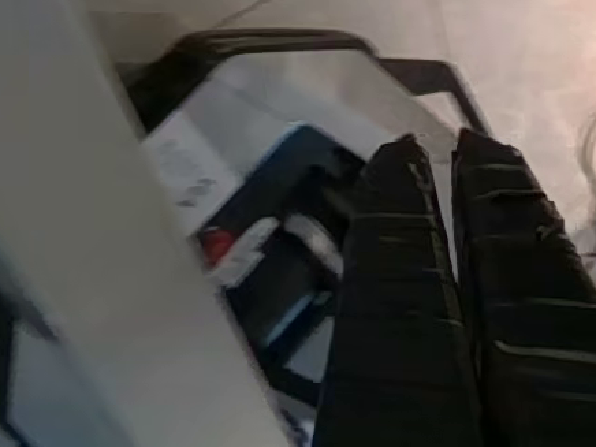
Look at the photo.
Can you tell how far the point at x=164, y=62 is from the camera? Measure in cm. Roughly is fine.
The point at x=164, y=62 sits about 76cm away.

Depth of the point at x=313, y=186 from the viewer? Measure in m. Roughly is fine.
Estimated at 0.85m.

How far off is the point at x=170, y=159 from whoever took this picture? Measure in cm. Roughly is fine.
The point at x=170, y=159 sits about 74cm away.

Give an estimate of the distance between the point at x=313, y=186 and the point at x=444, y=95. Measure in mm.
It comes to 205mm.

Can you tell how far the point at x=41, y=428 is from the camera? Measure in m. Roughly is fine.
The camera is 0.76m from the point at x=41, y=428.

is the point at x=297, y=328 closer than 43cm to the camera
no

